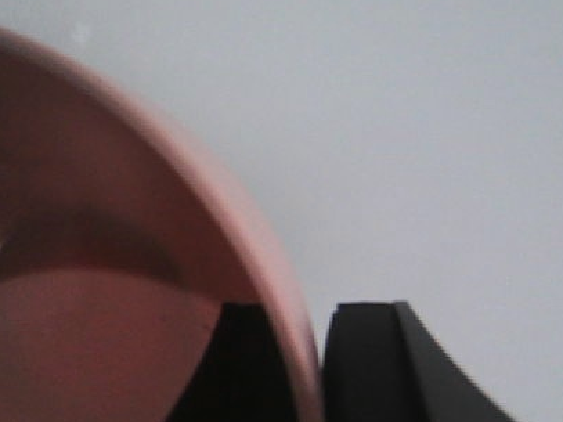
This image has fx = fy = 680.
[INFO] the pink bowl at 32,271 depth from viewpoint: 17.3 cm
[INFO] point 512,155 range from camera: 27.5 cm
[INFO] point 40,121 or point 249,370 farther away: point 40,121
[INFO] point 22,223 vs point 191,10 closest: point 22,223
